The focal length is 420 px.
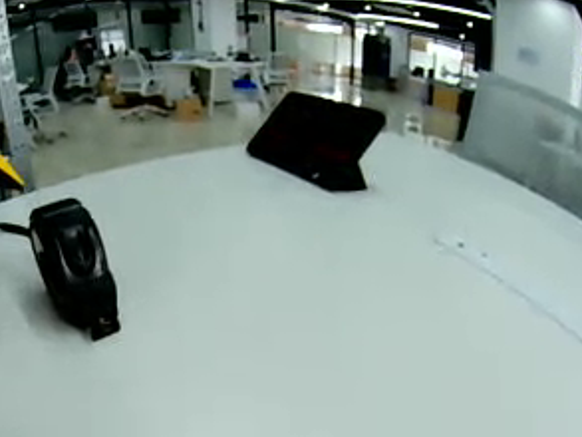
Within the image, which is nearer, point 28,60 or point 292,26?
point 28,60

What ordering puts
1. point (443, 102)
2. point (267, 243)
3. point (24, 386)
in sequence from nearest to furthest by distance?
point (24, 386) → point (267, 243) → point (443, 102)

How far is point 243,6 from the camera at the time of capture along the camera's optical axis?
559.7 cm

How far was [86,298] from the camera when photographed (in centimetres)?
27.6

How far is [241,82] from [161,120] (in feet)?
3.898

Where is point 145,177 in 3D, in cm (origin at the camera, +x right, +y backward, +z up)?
(-21.0, -60.4, 6.6)

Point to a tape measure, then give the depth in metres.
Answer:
[74, 261], 0.275 metres

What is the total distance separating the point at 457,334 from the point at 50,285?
330 mm

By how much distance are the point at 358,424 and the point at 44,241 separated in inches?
10.06

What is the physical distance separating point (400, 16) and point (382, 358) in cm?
636.3

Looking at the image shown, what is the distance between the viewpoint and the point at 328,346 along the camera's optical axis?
28.8cm

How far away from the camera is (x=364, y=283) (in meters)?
0.374

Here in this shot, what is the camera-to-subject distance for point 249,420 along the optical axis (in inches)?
8.69

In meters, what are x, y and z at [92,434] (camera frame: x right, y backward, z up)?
(-0.108, -0.192, -0.119)

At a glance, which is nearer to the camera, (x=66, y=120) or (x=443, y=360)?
(x=443, y=360)

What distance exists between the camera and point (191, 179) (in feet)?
1.956

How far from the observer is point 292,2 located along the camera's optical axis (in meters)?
5.743

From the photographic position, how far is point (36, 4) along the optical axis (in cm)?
450.5
